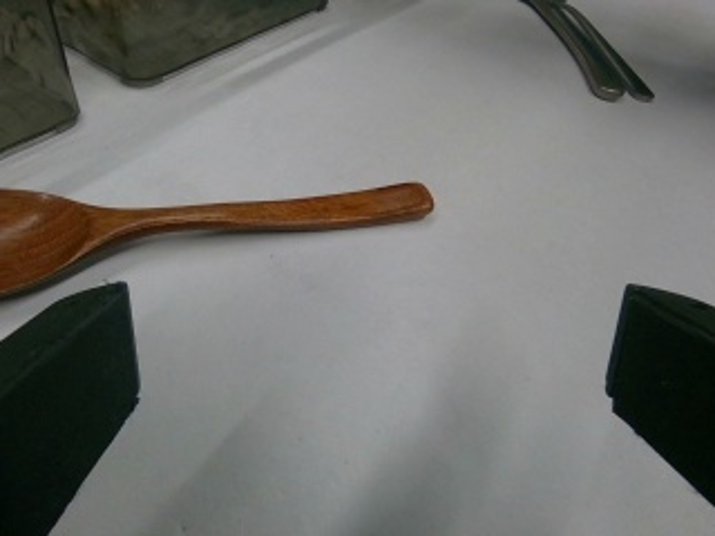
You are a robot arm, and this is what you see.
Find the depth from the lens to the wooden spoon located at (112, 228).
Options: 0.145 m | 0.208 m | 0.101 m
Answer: 0.145 m
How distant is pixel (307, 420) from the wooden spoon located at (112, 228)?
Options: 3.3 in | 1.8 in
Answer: 3.3 in
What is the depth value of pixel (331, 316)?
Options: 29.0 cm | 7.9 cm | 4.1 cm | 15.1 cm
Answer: 15.1 cm
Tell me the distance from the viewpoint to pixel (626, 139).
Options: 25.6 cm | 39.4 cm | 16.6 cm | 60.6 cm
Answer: 25.6 cm
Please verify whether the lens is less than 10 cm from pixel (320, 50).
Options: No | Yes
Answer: No
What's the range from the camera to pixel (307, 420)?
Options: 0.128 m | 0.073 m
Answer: 0.128 m
